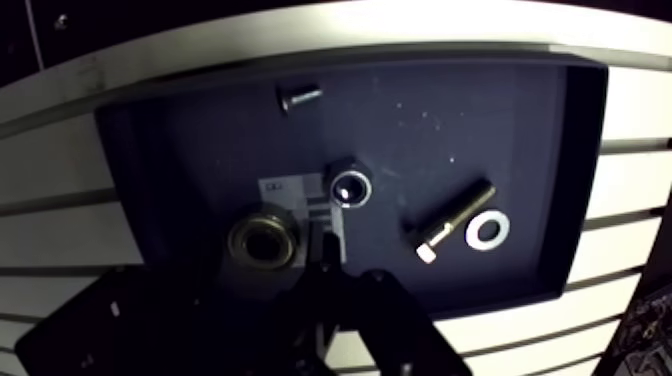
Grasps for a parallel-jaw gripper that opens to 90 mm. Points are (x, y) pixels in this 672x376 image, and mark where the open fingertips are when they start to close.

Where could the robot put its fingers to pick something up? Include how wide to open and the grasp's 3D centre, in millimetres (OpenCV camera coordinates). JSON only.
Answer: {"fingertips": [[432, 191], [447, 254]], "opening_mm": 38, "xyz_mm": [51, 12, 177]}

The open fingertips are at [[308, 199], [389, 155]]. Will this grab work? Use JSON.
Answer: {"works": true}

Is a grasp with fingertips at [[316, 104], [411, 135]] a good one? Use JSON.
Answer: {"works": false, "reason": "misses"}

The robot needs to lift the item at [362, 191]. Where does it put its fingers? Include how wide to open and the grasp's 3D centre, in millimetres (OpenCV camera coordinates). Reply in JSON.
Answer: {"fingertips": [[302, 185], [397, 173]], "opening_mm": 42, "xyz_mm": [8, -8, 167]}

